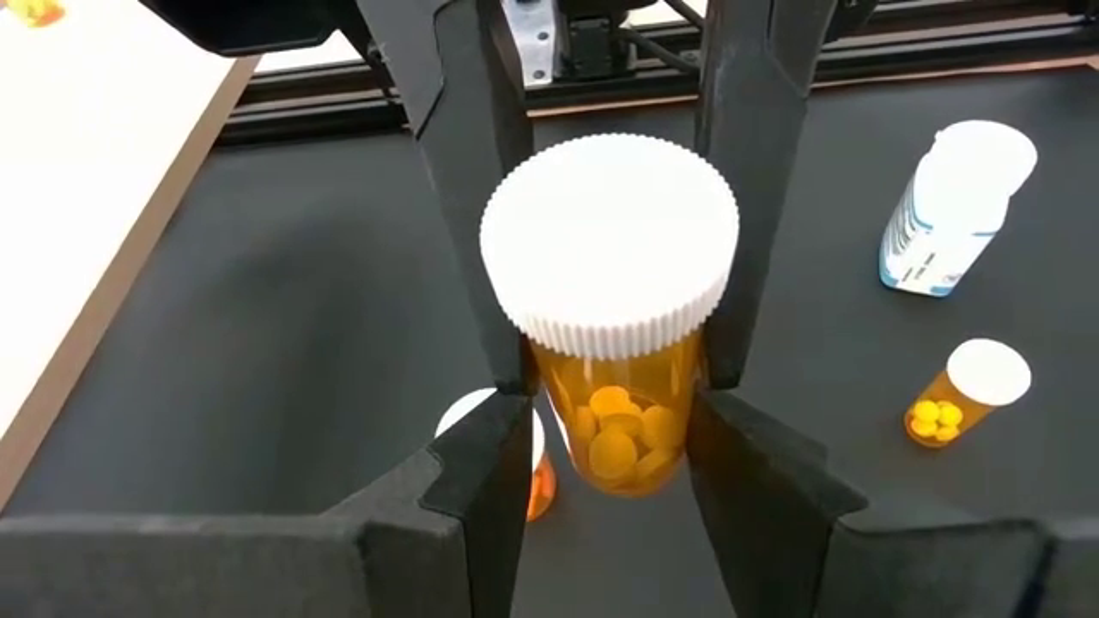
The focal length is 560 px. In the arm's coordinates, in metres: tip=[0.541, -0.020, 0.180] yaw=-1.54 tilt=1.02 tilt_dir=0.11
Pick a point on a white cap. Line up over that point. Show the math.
White cap: at (608, 224)
Going straight down, the gripper lands at: (605, 412)
Error right in the image ~ 0.004 m
Error up in the image ~ -0.008 m, ignoring height (the point only appears above the landing spot because of the viewpoint)
Image right, in the arm's axes = (cos(yaw), sin(yaw)) = (cos(-1.54), sin(-1.54)) = (0.031, -1.000)
Image up, in the arm's axes = (-sin(yaw), cos(yaw)) = (1.000, 0.031)
Move = error right * image right + error up * image up = 0.004 * (0.031, -1.000) + (-0.008) * (1.000, 0.031) = (-0.008, -0.004) m
Goal = tip + move = (0.541, -0.020) + (-0.008, -0.004) = (0.533, -0.024) m
Length of the move = sqrt((-0.008)**2 + (-0.004)**2) = 0.009 m
Lined up already (within 0.02 m)? 0.009 < 0.02, so yes
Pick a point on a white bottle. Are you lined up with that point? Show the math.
White bottle: at (974, 169)
Going straight down, the gripper lands at: (605, 412)
Error right in the image ~ 0.172 m
Error up in the image ~ 0.155 m
Image right, in the arm's axes = (cos(yaw), sin(yaw)) = (cos(-1.54), sin(-1.54)) = (0.031, -1.000)
Image up, in the arm's axes = (-sin(yaw), cos(yaw)) = (1.000, 0.031)
Move = error right * image right + error up * image up = 0.172 * (0.031, -1.000) + 0.155 * (1.000, 0.031) = (0.160, -0.167) m
Goal = tip + move = (0.541, -0.020) + (0.160, -0.167) = (0.701, -0.187) m
Length of the move = sqrt(0.160**2 + (-0.167)**2) = 0.231 m
Lined up (within 0.02 m)? 0.231 >= 0.02, so no
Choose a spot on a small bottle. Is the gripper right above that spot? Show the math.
Small bottle: at (983, 383)
Going straight down, the gripper lands at: (605, 412)
Error right in the image ~ 0.146 m
Error up in the image ~ 0.061 m
Image right, in the arm's axes = (cos(yaw), sin(yaw)) = (cos(-1.54), sin(-1.54)) = (0.031, -1.000)
Image up, in the arm's axes = (-sin(yaw), cos(yaw)) = (1.000, 0.031)
Move = error right * image right + error up * image up = 0.146 * (0.031, -1.000) + 0.061 * (1.000, 0.031) = (0.066, -0.144) m
Goal = tip + move = (0.541, -0.020) + (0.066, -0.144) = (0.607, -0.164) m
Length of the move = sqrt(0.066**2 + (-0.144)**2) = 0.158 m
Lined up (within 0.02 m)? 0.158 >= 0.02, so no
